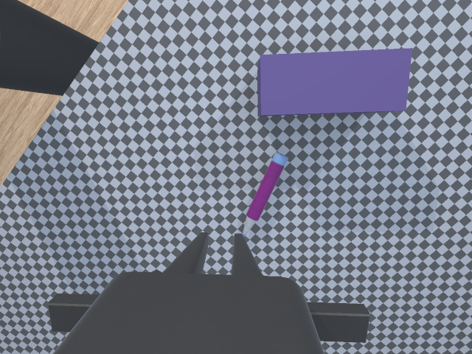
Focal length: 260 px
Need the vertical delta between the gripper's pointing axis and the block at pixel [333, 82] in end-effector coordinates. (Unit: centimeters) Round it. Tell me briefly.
Move 9 cm up.
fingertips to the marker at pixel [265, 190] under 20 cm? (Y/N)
Y
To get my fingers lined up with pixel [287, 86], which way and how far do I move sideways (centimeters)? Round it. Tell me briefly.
Looks like 4 cm to the right.
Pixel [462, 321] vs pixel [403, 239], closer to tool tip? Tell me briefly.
Pixel [403, 239] — that one's closer.
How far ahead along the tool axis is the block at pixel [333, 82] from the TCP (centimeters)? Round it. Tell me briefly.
Approx. 5 cm.
